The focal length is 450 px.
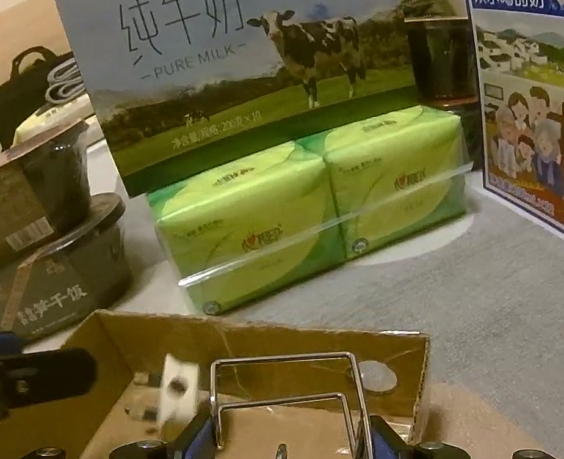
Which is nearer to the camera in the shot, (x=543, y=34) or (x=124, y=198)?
(x=543, y=34)

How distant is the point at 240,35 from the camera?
0.34 m

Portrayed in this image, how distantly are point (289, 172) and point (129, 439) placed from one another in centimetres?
21.3

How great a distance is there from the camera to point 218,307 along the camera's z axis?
1.148ft

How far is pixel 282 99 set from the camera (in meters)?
0.37

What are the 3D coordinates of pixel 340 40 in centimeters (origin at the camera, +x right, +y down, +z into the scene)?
(4.7, -16.0, 35.9)

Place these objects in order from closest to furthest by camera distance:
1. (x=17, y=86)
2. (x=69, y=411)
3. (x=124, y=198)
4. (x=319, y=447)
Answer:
(x=319, y=447) → (x=69, y=411) → (x=124, y=198) → (x=17, y=86)

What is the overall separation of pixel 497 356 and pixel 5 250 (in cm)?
40.2

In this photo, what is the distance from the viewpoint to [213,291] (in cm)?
33.8

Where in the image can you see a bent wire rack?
(314, 442)

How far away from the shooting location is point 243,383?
0.849 feet

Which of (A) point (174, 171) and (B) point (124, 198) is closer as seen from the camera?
(A) point (174, 171)

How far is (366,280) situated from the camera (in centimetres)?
35.0

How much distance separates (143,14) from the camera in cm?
30.7

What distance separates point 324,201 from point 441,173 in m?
0.11

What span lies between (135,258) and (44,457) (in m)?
0.39

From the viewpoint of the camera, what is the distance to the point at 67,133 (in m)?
0.36

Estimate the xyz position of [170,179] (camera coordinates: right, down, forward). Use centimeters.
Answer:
(-9.0, -4.2, 36.6)
